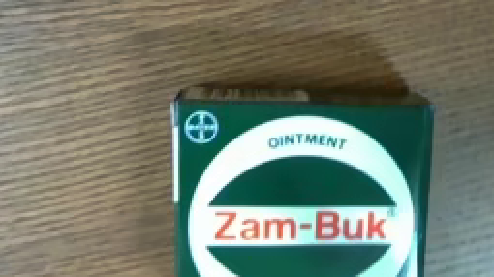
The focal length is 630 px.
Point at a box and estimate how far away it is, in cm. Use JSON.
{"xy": [303, 165], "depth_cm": 15.5}
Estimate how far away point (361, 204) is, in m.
0.16
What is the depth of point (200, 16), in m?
0.17
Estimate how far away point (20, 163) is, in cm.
17.2
